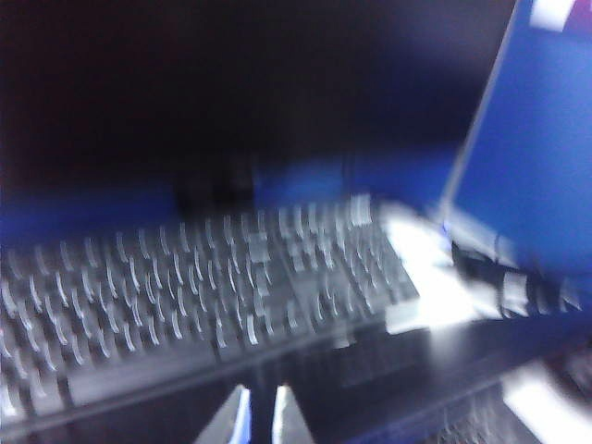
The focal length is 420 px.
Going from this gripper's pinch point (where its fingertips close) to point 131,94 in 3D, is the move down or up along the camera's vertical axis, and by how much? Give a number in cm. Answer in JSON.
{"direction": "up", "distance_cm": 13.2}

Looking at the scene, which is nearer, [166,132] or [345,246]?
[166,132]

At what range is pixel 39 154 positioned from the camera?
301mm

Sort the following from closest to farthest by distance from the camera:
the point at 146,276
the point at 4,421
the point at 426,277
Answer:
the point at 4,421, the point at 146,276, the point at 426,277

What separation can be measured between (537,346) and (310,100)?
0.344 meters

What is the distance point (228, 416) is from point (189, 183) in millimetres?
310

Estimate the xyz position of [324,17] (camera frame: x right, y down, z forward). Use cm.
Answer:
(1.7, -17.0, 34.8)

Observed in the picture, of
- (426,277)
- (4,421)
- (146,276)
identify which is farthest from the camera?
(426,277)

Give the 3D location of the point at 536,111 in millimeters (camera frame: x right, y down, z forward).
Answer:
(353, -170, 643)

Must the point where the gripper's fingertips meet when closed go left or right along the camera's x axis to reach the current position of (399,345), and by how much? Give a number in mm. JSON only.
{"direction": "right", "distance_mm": 102}

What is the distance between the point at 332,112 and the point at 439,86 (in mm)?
138

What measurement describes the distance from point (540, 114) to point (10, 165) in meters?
0.670

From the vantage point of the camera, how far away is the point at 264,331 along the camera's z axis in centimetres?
39.2

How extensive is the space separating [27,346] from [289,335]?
213 millimetres

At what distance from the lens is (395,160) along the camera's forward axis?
19.22 inches

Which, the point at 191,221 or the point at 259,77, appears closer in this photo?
the point at 259,77

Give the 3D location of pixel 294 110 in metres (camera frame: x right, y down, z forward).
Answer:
(-0.008, -0.103, 0.384)

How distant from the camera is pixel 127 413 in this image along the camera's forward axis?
312mm

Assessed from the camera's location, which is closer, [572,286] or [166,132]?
[166,132]

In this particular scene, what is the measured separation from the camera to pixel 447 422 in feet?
1.131

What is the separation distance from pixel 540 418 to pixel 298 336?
0.750ft

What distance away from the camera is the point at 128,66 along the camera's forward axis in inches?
11.71

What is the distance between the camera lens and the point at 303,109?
0.389 metres

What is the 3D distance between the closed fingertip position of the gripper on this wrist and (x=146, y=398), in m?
0.272

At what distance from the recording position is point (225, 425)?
80 millimetres

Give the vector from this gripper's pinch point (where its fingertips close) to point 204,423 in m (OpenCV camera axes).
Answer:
(-0.064, 0.110, 0.218)

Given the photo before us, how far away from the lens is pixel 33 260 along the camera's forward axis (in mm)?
365
